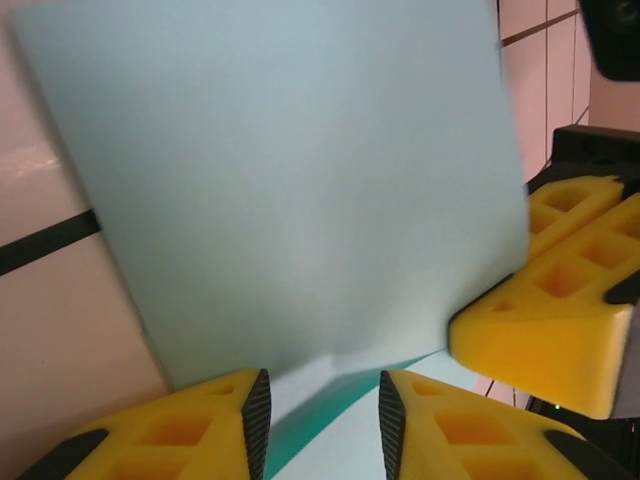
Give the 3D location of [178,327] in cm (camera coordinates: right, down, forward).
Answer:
(-2.9, 1.8, 8.0)

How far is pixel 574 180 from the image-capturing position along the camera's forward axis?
4.73 inches

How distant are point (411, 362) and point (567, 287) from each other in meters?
0.044

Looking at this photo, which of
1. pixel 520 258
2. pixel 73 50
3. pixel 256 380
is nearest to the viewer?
pixel 73 50

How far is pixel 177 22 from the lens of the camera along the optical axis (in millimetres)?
69

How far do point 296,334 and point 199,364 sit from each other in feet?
0.078

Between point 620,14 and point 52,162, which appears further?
point 620,14

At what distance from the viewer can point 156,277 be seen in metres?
0.076

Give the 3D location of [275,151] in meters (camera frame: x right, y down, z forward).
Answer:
(-0.009, -0.018, 0.081)

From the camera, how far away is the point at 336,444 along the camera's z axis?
12.4cm

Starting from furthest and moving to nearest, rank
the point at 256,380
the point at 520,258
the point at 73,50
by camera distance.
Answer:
the point at 520,258
the point at 256,380
the point at 73,50

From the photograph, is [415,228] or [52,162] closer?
[52,162]

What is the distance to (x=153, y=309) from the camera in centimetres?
7.7

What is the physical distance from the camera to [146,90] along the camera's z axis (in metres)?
0.068

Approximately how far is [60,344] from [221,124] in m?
0.048

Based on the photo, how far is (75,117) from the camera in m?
0.064

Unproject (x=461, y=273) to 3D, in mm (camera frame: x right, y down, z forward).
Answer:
(37, 9, 104)

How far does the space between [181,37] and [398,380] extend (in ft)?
0.256

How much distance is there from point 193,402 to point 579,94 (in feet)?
1.470

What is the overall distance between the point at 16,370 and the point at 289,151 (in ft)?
0.199

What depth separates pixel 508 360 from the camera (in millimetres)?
101

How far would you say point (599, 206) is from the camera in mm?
109

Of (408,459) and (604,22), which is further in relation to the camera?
(604,22)
